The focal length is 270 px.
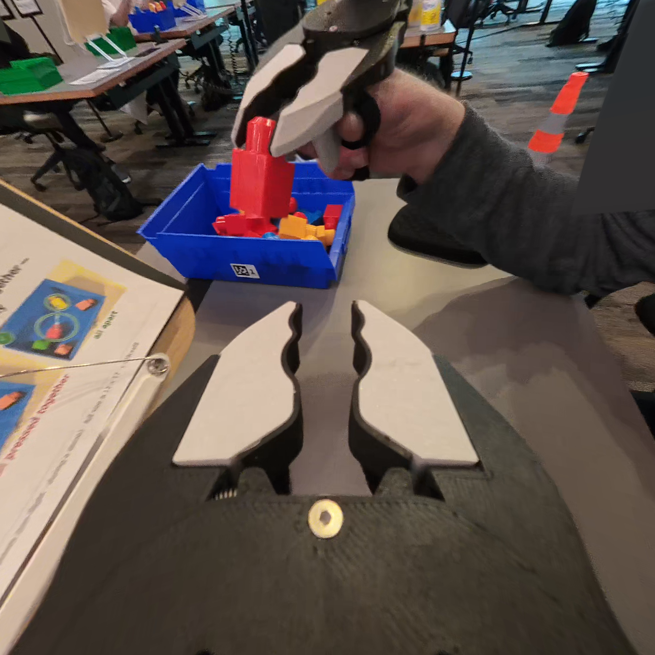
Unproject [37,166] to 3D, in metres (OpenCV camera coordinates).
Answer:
(-2.918, -1.616, 2.767)

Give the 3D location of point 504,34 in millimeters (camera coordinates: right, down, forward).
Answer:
(2568, -4257, 3990)

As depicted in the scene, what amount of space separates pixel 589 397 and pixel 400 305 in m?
0.239

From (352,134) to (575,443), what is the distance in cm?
36.1

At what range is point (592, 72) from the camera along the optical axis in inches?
111.43

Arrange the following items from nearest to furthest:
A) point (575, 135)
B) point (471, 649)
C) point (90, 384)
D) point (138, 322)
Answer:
point (471, 649) → point (90, 384) → point (138, 322) → point (575, 135)

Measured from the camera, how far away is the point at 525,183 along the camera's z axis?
28.7cm

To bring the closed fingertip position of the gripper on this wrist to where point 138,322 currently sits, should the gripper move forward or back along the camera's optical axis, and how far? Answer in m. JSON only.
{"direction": "forward", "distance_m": 0.044}

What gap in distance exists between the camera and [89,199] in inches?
89.13

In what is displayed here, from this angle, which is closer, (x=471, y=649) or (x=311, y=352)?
(x=471, y=649)

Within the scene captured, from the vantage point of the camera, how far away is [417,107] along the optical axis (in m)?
0.234

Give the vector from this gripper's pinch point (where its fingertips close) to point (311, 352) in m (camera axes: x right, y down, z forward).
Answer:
(-0.022, 0.045, 0.234)

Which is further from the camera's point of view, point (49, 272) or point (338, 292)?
point (338, 292)

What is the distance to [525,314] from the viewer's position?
1.240 ft

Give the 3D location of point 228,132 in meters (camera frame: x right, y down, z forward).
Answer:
(-1.008, -1.990, 2.805)

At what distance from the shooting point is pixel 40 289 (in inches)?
6.48

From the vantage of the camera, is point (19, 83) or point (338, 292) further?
point (19, 83)

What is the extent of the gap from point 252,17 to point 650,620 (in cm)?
557.7

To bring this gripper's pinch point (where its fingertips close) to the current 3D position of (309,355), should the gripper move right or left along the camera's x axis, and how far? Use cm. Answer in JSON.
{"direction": "left", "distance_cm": 2.4}

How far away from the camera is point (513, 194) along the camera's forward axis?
0.292m

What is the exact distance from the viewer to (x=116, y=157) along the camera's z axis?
271.8 centimetres

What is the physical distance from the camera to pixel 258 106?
7.41 inches

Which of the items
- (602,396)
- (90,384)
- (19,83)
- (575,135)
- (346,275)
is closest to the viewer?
(90,384)

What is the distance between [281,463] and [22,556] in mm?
145

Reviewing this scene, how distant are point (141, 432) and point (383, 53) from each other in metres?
0.240

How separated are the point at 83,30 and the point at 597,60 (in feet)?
15.567

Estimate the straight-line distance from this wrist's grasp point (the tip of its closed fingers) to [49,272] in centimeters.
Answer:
17.6
